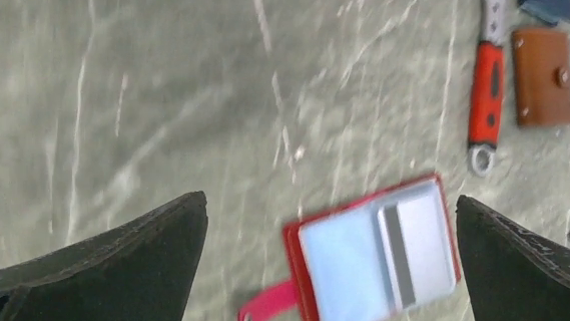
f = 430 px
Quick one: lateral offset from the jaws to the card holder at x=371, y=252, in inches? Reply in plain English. Centering the tool tip on the card holder at x=371, y=252 calls for a sideways translation of 0.9 inches right.
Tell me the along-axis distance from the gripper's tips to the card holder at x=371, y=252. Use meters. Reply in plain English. Along the tool axis, the card holder at x=371, y=252 sits beyond the tool tip by 0.075 meters.
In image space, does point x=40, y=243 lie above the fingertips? No.
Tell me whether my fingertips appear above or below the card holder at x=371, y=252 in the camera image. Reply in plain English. The fingertips appear above the card holder at x=371, y=252 in the camera image.
